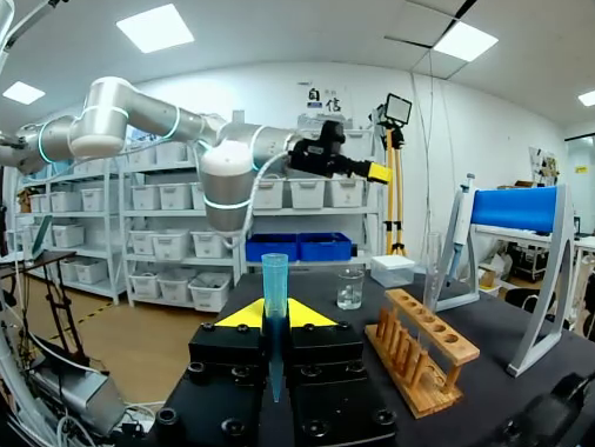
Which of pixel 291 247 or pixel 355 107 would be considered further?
pixel 355 107

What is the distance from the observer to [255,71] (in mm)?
2404

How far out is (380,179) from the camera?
42.3 cm

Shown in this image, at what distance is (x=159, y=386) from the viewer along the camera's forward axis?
1.010m

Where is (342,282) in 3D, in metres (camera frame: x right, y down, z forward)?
(0.104, 0.136, 0.552)

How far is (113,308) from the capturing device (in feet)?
6.033

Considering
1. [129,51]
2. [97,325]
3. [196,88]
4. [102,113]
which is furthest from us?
[196,88]

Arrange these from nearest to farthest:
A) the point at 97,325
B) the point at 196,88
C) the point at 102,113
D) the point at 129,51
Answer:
the point at 102,113
the point at 97,325
the point at 129,51
the point at 196,88

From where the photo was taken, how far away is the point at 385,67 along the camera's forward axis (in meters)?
2.448

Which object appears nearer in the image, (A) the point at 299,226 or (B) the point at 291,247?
(B) the point at 291,247

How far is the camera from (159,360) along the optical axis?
125.2cm

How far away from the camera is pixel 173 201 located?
6.553 feet

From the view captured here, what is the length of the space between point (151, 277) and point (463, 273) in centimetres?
344.5

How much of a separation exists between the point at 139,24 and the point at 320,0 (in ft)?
5.146

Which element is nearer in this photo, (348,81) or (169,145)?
(169,145)

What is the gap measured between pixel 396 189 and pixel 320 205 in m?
0.951

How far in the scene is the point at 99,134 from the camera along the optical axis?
1.224 feet

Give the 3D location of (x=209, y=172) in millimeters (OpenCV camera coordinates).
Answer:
(-160, -93, 428)

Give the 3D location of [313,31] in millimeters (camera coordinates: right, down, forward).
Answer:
(192, -1816, 1840)

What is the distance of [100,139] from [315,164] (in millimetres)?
460

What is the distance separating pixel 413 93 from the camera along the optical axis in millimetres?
2479

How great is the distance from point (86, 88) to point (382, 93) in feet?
12.721

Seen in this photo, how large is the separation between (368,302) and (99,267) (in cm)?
295.1
